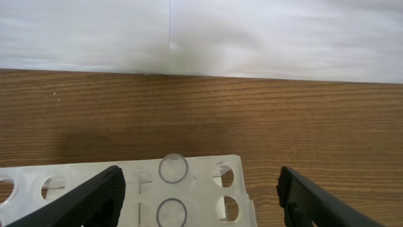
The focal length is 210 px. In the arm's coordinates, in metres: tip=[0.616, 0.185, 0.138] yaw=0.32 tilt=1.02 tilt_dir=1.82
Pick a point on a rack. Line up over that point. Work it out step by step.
Rack: pixel (198, 192)
Going straight down, the gripper lands at: (192, 196)
Gap right in the image: about 0.004 m
Gap up in the image: about 0.003 m
Image right, in the arm's axes = (cos(yaw), sin(yaw)) = (cos(0.32), sin(0.32)) = (0.949, 0.315)
Image up, in the arm's axes = (-sin(yaw), cos(yaw)) = (-0.315, 0.949)
Move = gap right * image right + gap up * image up = 0.004 * (0.949, 0.315) + 0.003 * (-0.315, 0.949) = (0.003, 0.004) m
Goal = tip + move = (0.616, 0.185) + (0.003, 0.004) = (0.619, 0.189) m
Length of the move = sqrt(0.003^2 + 0.004^2) = 0.005 m
Lined up before the move (within 0.02 m)? 0.005 < 0.02, so yes
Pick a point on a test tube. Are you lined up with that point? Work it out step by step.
Test tube: pixel (172, 169)
Going straight down, the gripper lands at: (192, 196)
Gap right in the image: about -0.015 m
Gap up in the image: about 0.018 m
Image right, in the arm's axes = (cos(yaw), sin(yaw)) = (cos(0.32), sin(0.32)) = (0.949, 0.315)
Image up, in the arm's axes = (-sin(yaw), cos(yaw)) = (-0.315, 0.949)
Move = gap right * image right + gap up * image up = -0.015 * (0.949, 0.315) + 0.018 * (-0.315, 0.949) = (-0.020, 0.012) m
Goal = tip + move = (0.616, 0.185) + (-0.020, 0.012) = (0.596, 0.197) m
Length of the move = sqrt((-0.020)^2 + 0.012^2) = 0.023 m
Lined up (within 0.02 m)? 0.023 >= 0.02, so no
